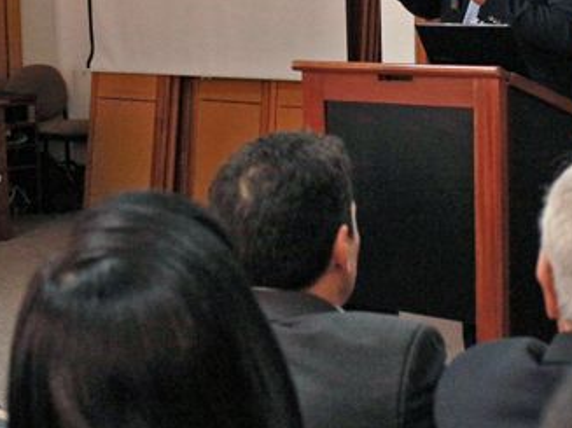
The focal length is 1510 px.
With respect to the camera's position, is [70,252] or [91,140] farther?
[91,140]

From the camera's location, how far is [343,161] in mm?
2595

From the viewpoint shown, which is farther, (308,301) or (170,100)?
(170,100)

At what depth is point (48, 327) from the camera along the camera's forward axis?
1321 millimetres

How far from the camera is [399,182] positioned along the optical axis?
412cm

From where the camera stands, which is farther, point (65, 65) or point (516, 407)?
point (65, 65)

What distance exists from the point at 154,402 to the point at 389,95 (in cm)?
285

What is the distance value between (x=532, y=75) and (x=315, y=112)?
2.22 ft

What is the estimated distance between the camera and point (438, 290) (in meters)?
4.12

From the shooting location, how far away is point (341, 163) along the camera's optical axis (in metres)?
2.58

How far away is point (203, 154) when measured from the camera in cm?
828

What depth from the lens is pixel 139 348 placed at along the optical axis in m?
1.30

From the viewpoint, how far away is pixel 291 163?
2530 millimetres

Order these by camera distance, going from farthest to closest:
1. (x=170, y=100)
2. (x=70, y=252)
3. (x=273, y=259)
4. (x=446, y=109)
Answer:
(x=170, y=100), (x=446, y=109), (x=273, y=259), (x=70, y=252)

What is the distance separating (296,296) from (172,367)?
3.29 feet

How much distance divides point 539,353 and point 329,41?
5.47 metres

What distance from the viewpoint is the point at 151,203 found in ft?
4.79

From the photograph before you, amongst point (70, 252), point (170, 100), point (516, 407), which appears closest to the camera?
point (70, 252)

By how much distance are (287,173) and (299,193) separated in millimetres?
42

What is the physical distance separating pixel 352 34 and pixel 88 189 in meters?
2.32

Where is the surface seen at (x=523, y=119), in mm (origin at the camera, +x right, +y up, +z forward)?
(620, 246, 3936)

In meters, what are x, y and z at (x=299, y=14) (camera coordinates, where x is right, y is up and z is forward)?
(0.07, 1.00, 7.57)

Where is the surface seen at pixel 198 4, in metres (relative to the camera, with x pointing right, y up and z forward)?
(-0.47, 1.13, 8.12)
